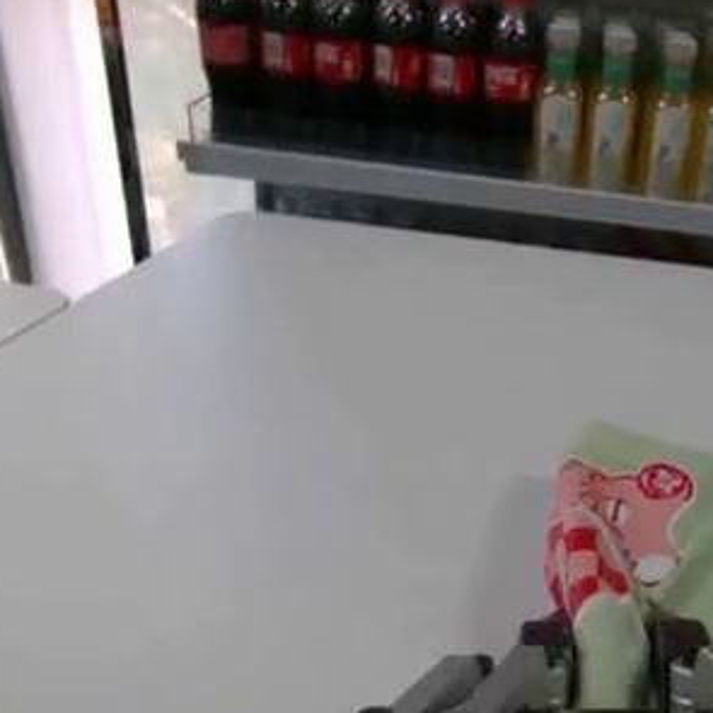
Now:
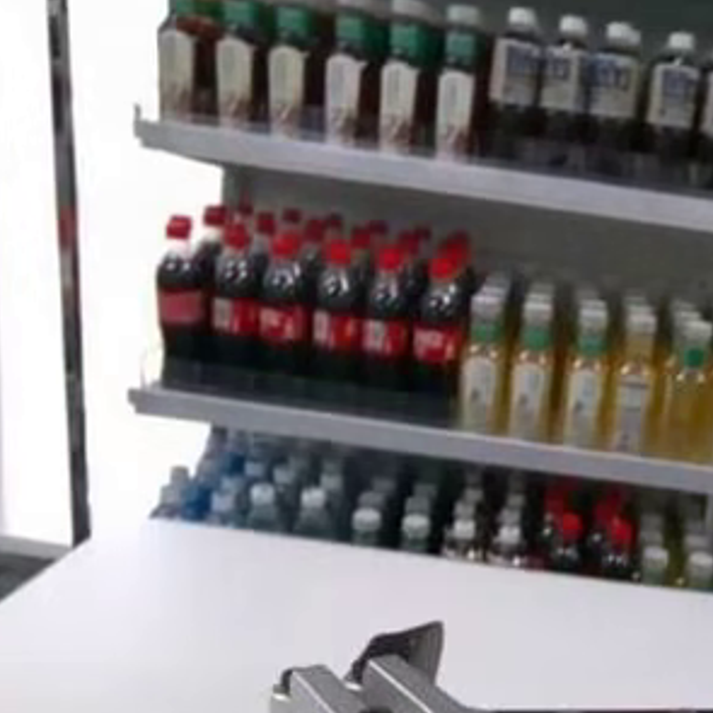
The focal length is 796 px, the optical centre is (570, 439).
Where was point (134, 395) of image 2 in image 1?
[183, 149]
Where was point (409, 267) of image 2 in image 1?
out of view
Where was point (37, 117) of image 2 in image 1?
out of view
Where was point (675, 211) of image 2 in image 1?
out of view
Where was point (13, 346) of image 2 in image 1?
[31, 132]
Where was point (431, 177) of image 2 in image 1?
out of view
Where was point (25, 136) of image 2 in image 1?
out of view
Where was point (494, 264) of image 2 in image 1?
[555, 7]
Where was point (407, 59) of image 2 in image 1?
out of view
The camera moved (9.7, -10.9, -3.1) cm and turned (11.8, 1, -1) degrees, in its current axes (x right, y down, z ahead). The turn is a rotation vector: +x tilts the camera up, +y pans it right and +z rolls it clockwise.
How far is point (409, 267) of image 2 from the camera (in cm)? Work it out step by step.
Same point in image 1: out of view, so can't triangulate
Depth ≈ 112.0 cm
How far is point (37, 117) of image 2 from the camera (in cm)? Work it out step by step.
Same point in image 1: out of view, so can't triangulate
Depth ≈ 165.6 cm
